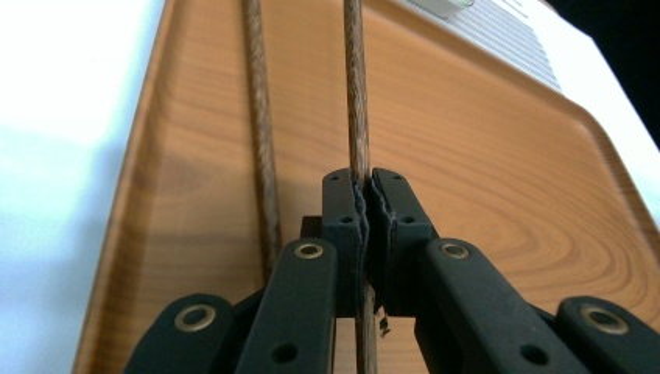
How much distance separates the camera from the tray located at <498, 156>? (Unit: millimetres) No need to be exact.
216 millimetres
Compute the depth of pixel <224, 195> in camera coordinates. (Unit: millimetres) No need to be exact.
114 millimetres
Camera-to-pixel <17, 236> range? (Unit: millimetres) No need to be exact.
85 millimetres
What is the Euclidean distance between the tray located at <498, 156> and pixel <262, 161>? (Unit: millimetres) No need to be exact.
162 millimetres
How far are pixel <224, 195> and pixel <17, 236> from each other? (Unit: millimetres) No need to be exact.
53 millimetres
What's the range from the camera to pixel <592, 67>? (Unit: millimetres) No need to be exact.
466 millimetres
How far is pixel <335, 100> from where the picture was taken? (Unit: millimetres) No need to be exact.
160 millimetres
